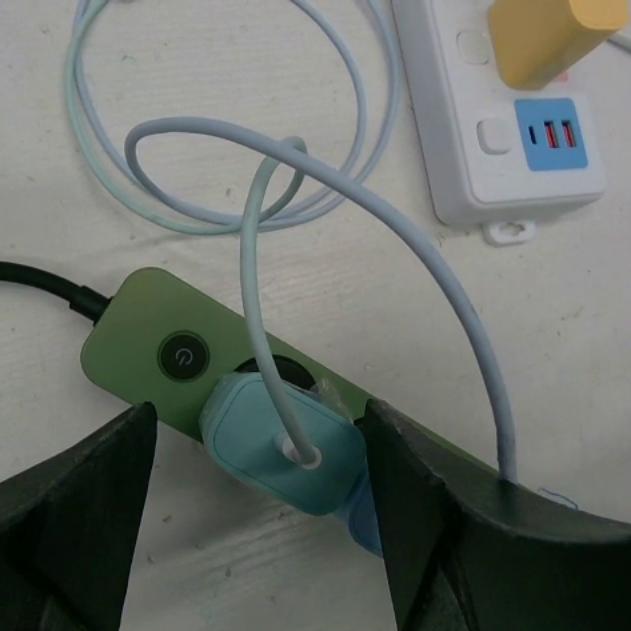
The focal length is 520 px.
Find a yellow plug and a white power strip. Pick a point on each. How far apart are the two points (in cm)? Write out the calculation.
Yellow plug: pixel (540, 36), depth ≈ 20.4 cm
White power strip: pixel (511, 156), depth ≈ 22.3 cm
Difference in the image plane ≈ 4.2 cm
Depth difference = 22.3 - 20.4 = 1.9 cm
Total distance = √(difference in the image plane² + depth difference²) = √(4.2² + 1.9²) = 4.6 cm
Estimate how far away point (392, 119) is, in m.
0.242
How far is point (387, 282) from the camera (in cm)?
23.3
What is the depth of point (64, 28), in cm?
20.9
